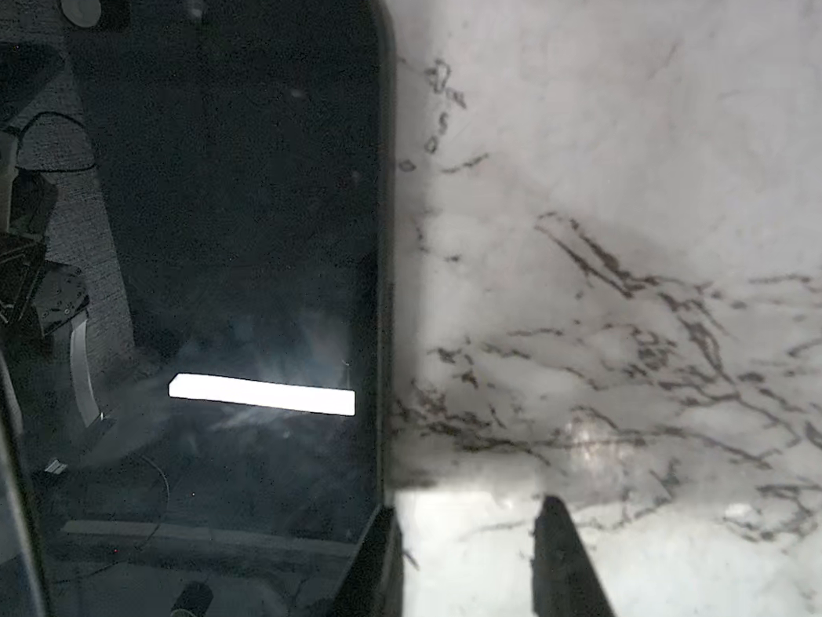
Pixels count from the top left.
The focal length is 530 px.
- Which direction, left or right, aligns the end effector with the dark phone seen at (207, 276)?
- Left
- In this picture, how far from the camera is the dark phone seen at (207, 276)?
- Approximately 88 mm
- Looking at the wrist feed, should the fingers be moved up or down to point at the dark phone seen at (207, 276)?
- Up
